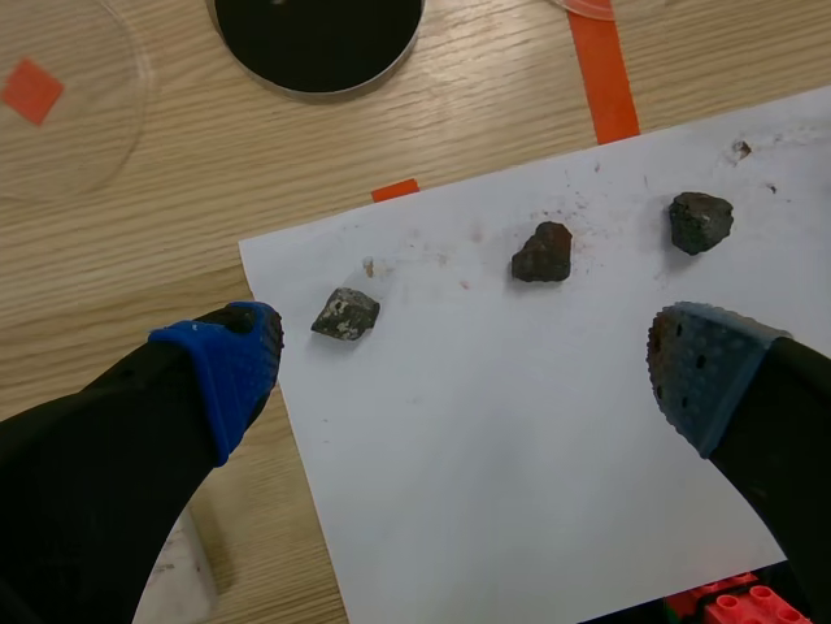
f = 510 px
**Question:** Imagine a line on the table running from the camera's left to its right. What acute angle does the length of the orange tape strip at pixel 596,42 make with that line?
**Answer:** about 75 deg

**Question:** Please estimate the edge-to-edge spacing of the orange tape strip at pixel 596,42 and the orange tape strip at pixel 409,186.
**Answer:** about 0.081 m

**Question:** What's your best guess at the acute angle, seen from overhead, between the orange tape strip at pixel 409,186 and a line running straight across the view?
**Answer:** about 19 deg

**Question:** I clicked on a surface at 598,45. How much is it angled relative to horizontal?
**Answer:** about 1 deg

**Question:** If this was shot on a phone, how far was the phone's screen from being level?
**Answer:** about 4 deg

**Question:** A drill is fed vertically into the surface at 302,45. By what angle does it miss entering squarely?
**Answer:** about 2 deg

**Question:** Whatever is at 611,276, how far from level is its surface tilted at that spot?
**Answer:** about 0 deg

